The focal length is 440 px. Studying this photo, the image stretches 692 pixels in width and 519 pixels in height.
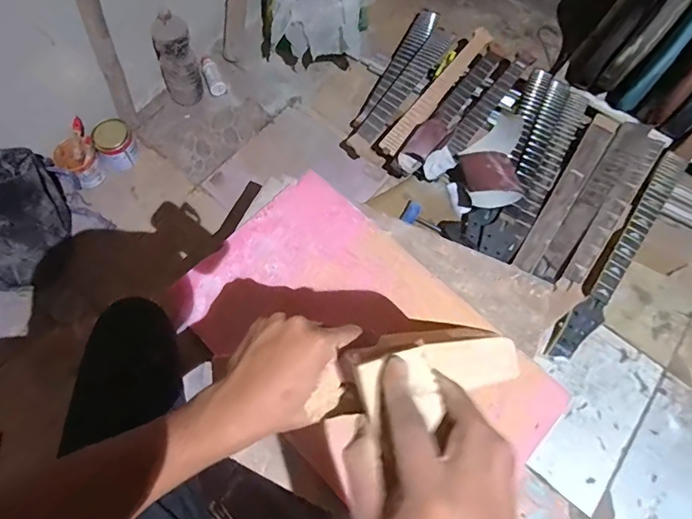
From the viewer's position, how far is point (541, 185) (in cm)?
122.6

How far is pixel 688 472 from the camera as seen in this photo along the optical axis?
1.095m

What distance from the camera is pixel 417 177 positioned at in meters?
1.236

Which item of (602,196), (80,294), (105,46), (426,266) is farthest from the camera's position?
(602,196)

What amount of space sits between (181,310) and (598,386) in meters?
0.976

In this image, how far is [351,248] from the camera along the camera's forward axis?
743mm

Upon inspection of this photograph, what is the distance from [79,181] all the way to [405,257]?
3.029 ft

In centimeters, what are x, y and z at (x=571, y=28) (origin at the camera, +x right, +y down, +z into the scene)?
(74.7, -78.1, 153.4)

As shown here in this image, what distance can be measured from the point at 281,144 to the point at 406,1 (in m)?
0.762

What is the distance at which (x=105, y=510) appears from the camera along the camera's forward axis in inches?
13.48

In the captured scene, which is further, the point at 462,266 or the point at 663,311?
the point at 663,311

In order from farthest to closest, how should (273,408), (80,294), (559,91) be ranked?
(559,91)
(80,294)
(273,408)

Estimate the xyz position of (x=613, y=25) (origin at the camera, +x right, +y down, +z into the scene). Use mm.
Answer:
(705, -632, 1236)

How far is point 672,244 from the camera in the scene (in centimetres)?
126.8

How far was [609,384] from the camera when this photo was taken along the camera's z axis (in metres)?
1.150

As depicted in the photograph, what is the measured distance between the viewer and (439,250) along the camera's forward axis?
2.539 feet

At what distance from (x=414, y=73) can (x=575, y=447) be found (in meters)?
1.039

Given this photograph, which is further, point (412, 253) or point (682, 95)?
point (682, 95)

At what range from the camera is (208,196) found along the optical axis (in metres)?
1.197

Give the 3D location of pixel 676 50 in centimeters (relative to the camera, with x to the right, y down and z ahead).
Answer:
(82.2, -53.3, 119.2)

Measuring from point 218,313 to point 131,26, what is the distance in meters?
0.911

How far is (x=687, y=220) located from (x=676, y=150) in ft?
0.610

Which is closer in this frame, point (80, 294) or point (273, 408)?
point (273, 408)
